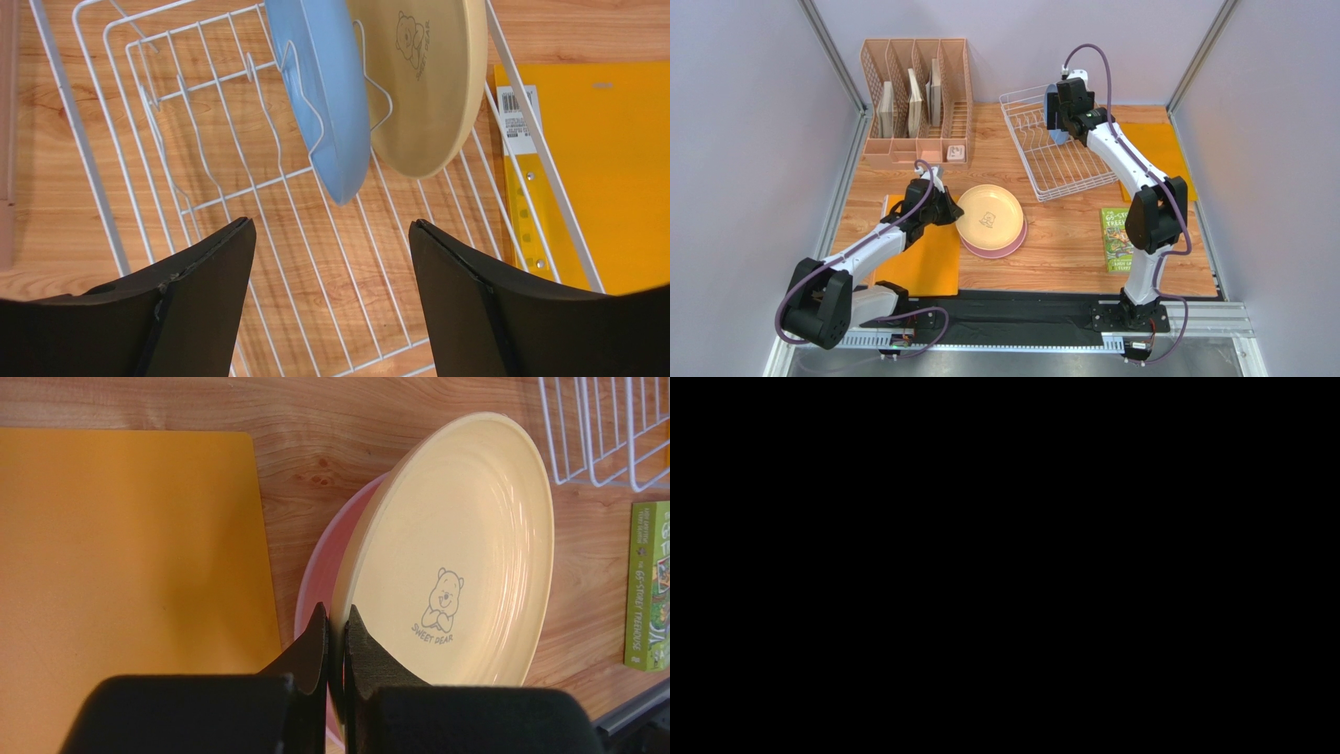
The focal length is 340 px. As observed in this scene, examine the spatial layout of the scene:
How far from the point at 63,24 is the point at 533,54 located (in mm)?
498

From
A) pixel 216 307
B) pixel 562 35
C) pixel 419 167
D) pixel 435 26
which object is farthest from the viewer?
pixel 562 35

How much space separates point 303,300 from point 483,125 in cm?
26.0

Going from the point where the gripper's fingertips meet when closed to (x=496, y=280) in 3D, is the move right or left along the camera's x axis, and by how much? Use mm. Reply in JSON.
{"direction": "right", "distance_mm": 39}

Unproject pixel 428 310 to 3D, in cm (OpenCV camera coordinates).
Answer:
(3.5, 4.3, 11.9)

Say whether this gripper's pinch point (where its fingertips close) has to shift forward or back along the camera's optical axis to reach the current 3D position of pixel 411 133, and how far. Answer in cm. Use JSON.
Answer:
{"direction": "forward", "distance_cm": 12.0}

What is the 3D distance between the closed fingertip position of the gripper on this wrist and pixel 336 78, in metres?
0.069

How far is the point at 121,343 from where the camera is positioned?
6.0cm

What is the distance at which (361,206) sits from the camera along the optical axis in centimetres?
34.4

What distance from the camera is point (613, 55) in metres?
0.368

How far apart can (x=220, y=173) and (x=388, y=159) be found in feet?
0.550

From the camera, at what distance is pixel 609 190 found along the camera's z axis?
35.2 centimetres

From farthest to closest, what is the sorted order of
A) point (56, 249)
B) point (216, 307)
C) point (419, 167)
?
point (56, 249)
point (419, 167)
point (216, 307)

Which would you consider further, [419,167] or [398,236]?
[398,236]

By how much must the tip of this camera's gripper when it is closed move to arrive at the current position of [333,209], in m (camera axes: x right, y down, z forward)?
(0.004, 0.006, 0.194)

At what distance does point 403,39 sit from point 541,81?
18.9 centimetres

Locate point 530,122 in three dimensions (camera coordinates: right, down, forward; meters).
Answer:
(0.144, -0.047, 0.243)

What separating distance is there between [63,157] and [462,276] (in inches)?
15.53

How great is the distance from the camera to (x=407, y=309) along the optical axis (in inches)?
13.35

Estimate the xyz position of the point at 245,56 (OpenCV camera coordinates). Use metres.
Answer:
(-0.089, -0.137, 0.351)

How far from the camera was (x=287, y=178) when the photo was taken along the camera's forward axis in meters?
0.344

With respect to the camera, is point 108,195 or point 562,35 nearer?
point 108,195

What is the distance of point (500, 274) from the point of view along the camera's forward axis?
83 mm

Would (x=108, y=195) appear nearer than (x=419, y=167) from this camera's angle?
No

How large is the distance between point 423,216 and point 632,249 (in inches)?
8.71

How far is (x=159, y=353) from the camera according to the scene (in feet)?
0.237

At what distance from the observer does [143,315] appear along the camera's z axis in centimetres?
6.7
